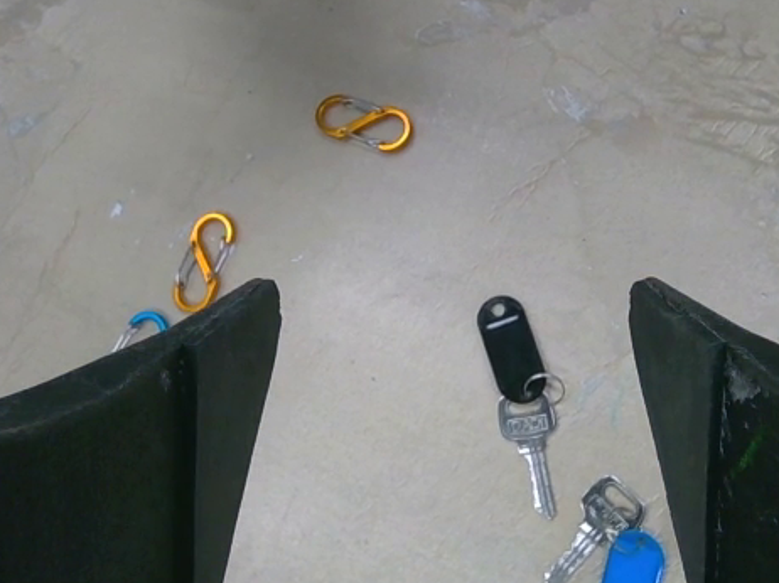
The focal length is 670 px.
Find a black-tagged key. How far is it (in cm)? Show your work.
Location: (516, 361)
Opposite edges: (494, 297), (529, 401)
Span in pixels = sqrt((529 - 494)^2 + (401 - 297)^2) = 110 px
Actual span ≈ 4.8 cm
Depth = focal length * actual span / span in pixels = 670 * 4.8 / 110 = 29.2 cm
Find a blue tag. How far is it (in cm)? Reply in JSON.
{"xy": [633, 572], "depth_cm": 26.5}
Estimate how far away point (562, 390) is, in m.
0.289
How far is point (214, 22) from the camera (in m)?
0.368
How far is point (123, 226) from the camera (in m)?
0.348
